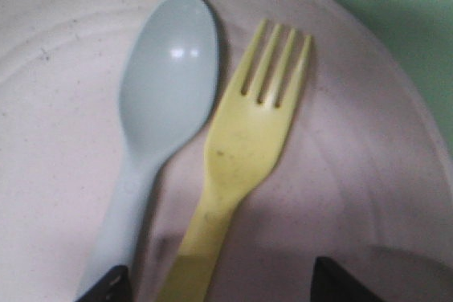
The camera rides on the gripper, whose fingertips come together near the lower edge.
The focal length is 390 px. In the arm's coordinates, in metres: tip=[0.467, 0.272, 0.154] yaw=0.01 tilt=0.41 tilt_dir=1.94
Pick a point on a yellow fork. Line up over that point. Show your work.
Yellow fork: at (250, 124)
Spot straight below the gripper: (237, 277)
Offset right in the image ≈ 0.007 m
Offset up in the image ≈ 0.051 m
Image right, in the arm's axes = (cos(yaw), sin(yaw)) = (cos(0.01), sin(0.01)) = (1.000, 0.010)
Image up, in the arm's axes = (-sin(yaw), cos(yaw)) = (-0.010, 1.000)
Move = offset right × image right + offset up × image up = 0.007 × (1.000, 0.010) + 0.051 × (-0.010, 1.000) = (0.006, 0.051) m
New position = tip + move = (0.467, 0.272) + (0.006, 0.051) = (0.473, 0.323) m
Length of the move = √(0.006² + 0.051²) = 0.051 m
Already lined up (within 0.02 m)? 0.051 ≥ 0.02, so no
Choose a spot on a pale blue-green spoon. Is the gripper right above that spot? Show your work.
Pale blue-green spoon: at (170, 76)
Spot straight below the gripper: (237, 277)
Offset right in the image ≈ -0.019 m
Offset up in the image ≈ 0.068 m
Image right, in the arm's axes = (cos(yaw), sin(yaw)) = (cos(0.01), sin(0.01)) = (1.000, 0.010)
Image up, in the arm's axes = (-sin(yaw), cos(yaw)) = (-0.010, 1.000)
Move = offset right × image right + offset up × image up = -0.019 × (1.000, 0.010) + 0.068 × (-0.010, 1.000) = (-0.020, 0.068) m
New position = tip + move = (0.467, 0.272) + (-0.020, 0.068) = (0.447, 0.340) m
Length of the move = √((-0.020)² + 0.068²) = 0.071 m
Lined up (within 0.02 m)? 0.071 ≥ 0.02, so no
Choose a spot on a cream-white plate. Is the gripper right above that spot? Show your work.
Cream-white plate: at (361, 192)
Spot straight below the gripper: (237, 277)
Offset right in the image ≈ 0.041 m
Offset up in the image ≈ 0.029 m
Image right, in the arm's axes = (cos(yaw), sin(yaw)) = (cos(0.01), sin(0.01)) = (1.000, 0.010)
Image up, in the arm's axes = (-sin(yaw), cos(yaw)) = (-0.010, 1.000)
Move = offset right × image right + offset up × image up = 0.041 × (1.000, 0.010) + 0.029 × (-0.010, 1.000) = (0.041, 0.029) m
New position = tip + move = (0.467, 0.272) + (0.041, 0.029) = (0.508, 0.301) m
Length of the move = √(0.041² + 0.029²) = 0.050 m
Lined up (within 0.02 m)? 0.050 ≥ 0.02, so no
